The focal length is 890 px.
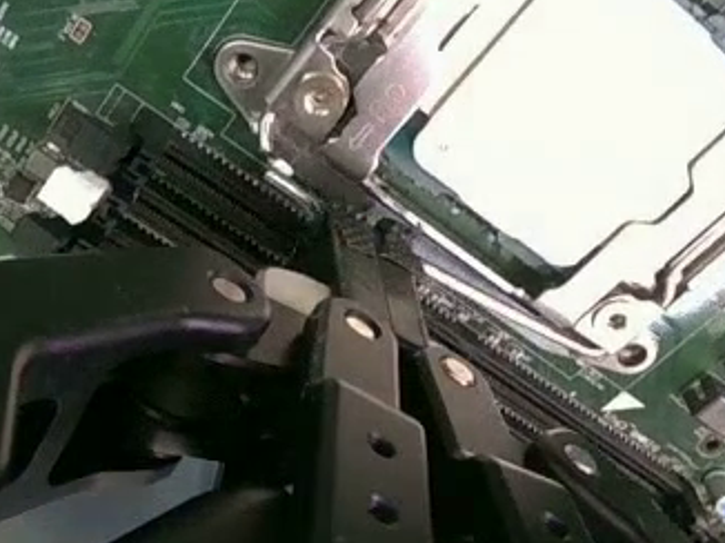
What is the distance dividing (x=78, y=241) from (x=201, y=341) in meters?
0.059

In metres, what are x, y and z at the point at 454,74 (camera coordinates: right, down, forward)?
(0.014, -0.031, 0.143)

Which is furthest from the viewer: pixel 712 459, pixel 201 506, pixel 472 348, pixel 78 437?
pixel 712 459

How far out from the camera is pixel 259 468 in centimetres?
10.3

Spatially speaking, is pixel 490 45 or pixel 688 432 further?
pixel 688 432

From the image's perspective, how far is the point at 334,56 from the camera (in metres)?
0.142

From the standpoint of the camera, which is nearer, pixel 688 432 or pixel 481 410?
pixel 481 410

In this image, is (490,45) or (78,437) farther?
(490,45)

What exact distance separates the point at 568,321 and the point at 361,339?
0.063 metres

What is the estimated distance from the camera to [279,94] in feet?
0.477

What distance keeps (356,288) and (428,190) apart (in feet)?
0.103

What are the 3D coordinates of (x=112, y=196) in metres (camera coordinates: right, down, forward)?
(-0.042, -0.013, 0.147)

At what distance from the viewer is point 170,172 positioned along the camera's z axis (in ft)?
0.499

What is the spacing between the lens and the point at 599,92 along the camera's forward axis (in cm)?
14.3

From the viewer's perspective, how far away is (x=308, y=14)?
0.471 feet

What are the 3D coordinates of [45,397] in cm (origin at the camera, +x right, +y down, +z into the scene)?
(-3.2, 1.3, 8.7)

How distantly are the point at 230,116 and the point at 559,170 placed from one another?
0.056m

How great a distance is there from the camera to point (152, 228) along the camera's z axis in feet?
0.521

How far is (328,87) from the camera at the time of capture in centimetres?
14.4

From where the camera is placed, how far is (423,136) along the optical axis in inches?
5.77

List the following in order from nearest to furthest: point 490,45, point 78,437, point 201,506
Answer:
point 201,506 → point 78,437 → point 490,45
